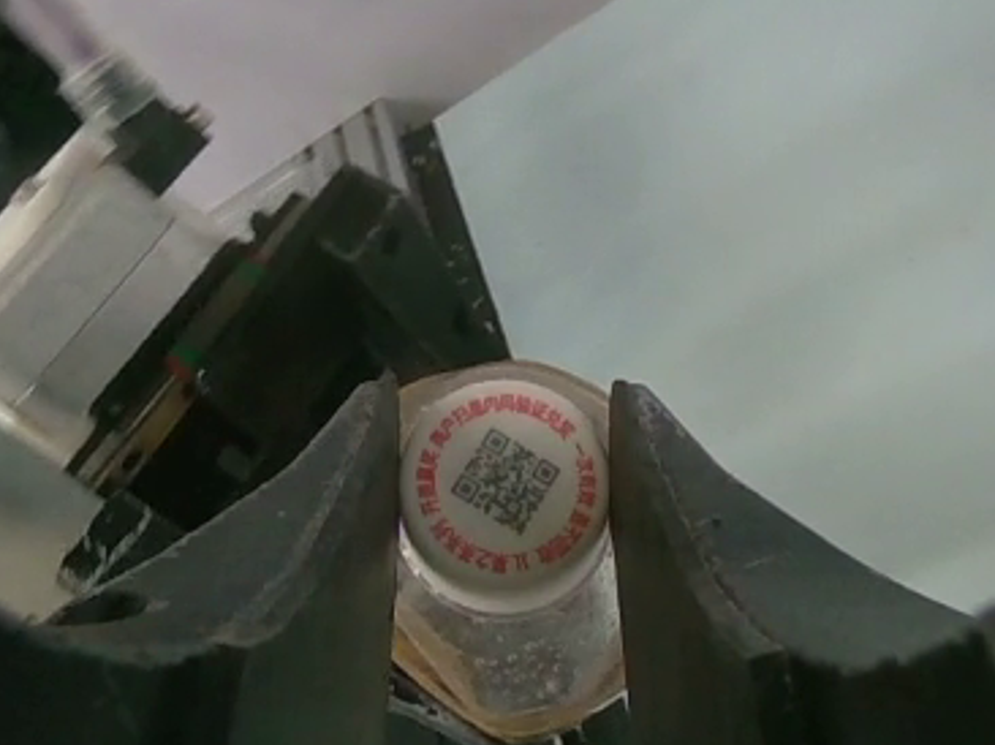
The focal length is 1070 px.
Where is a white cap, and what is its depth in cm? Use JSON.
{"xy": [501, 458], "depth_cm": 14.0}
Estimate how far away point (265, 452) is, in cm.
25.7
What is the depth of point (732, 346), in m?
0.555
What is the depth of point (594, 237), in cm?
64.9
